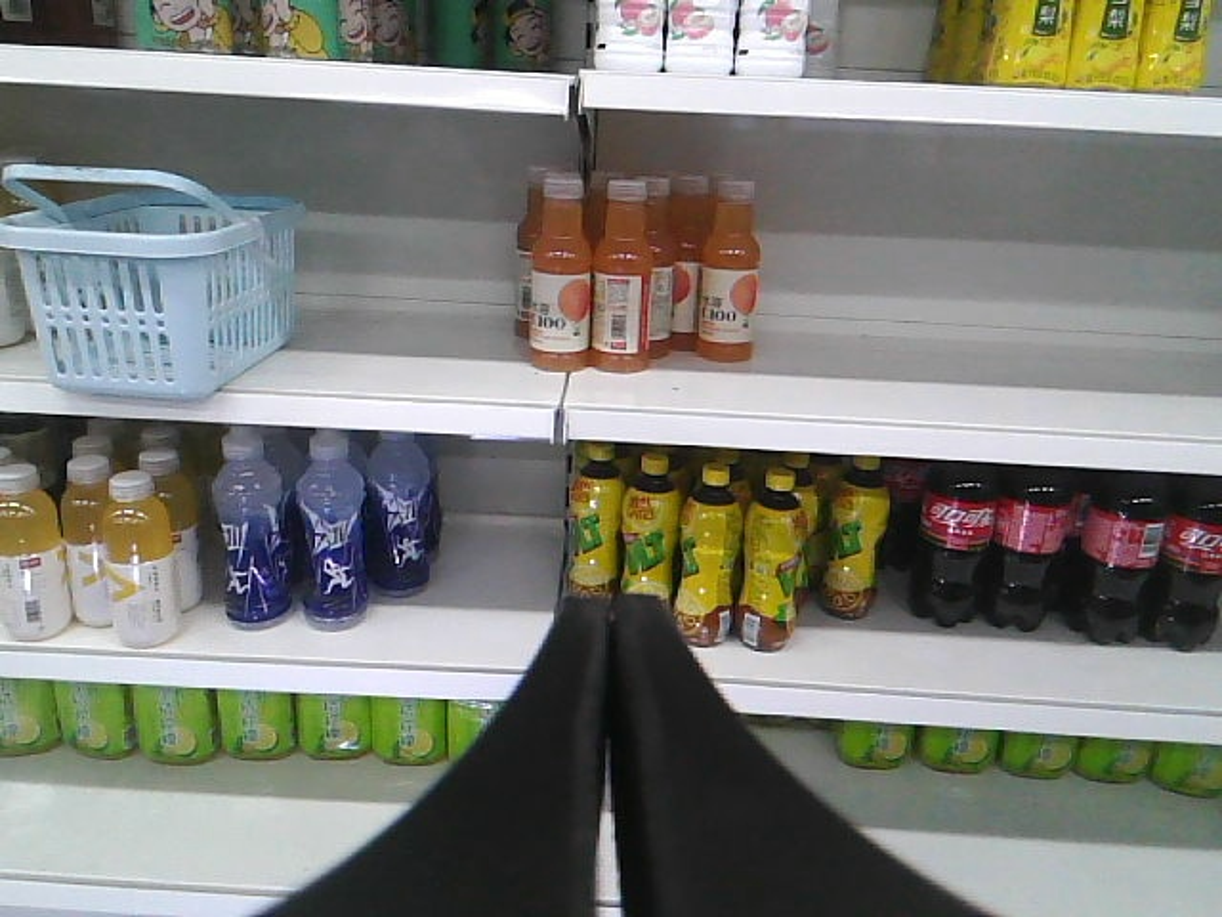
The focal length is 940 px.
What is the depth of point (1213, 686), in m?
1.026
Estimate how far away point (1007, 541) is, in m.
1.073
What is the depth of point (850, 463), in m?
1.080
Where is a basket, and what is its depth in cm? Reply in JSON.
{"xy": [144, 302], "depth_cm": 81.6}
